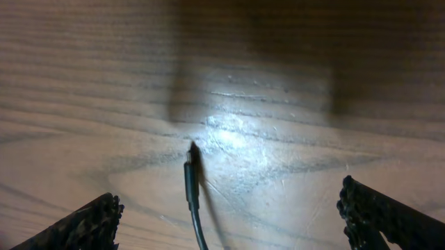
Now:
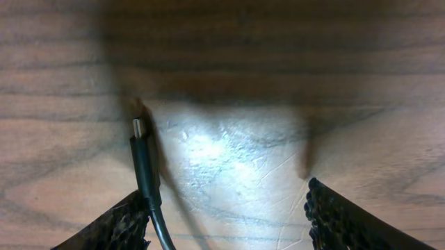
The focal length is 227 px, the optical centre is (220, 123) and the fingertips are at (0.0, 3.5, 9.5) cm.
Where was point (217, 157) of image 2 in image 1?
[257, 174]
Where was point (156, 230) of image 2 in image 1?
[194, 226]
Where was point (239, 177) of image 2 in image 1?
[270, 191]
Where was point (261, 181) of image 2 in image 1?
[285, 197]
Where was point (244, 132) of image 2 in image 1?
[278, 159]
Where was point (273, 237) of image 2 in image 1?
[289, 246]
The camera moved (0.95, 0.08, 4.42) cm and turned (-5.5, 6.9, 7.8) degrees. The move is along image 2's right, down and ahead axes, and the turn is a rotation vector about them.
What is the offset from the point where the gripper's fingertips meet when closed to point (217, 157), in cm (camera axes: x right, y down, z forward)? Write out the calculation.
Same point in image 1: (257, 174)
Lens distortion: small
With the camera's turn undone = (257, 174) rotated by (5.5, -6.9, -7.8) degrees = (234, 148)
Shift in x = 234 - 217 = 17 px
Pixels from centre = 234 - 220 = 14 px
Depth = (focal length * move right - pixels from centre * move ahead) / shift = (227 * 0.95 - 14 * 4.42) / 17 = (215.65 - 61.88) / 17 = 153.77 / 17 = 9.0 cm
Right of the camera = (x - centre x) * depth / focal length = (217 - 220) * 9.0 / 227 = -0.1 cm
Down from the camera = (y - centre y) * depth / focal length = (157 - 123) * 9.0 / 227 = 1.3 cm
Offset = (right, down, depth) - fingertips = (-0.1, 1.3, 9.0) - (0.0, 3.5, 9.5) = (-0.1, -2.2, -0.5) cm
If I closed now, would that point be between the fingertips? no
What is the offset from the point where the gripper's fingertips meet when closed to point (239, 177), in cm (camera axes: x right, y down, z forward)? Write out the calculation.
Same point in image 1: (270, 191)
Lens distortion: small
With the camera's turn undone = (270, 191) rotated by (5.5, -6.9, -7.8) degrees = (248, 162)
Shift in y = 162 - 177 = -15 px
Pixels from centre = 162 - 123 = 39 px
Depth = (focal length * move down - pixels from centre * move ahead) / shift = (227 * 0.08 - 39 * 4.42) / (-15) = (18.16 - 172.38) / (-15) = -154.22 / (-15) = 10.3 cm
Right of the camera = (x - centre x) * depth / focal length = (239 - 220) * 10.3 / 227 = 0.9 cm
Down from the camera = (y - centre y) * depth / focal length = (177 - 123) * 10.3 / 227 = 2.5 cm
Offset = (right, down, depth) - fingertips = (0.9, 2.5, 10.3) - (0.0, 3.5, 9.5) = (0.9, -1.0, 0.8) cm
If I closed now, would that point be between the fingertips? maybe
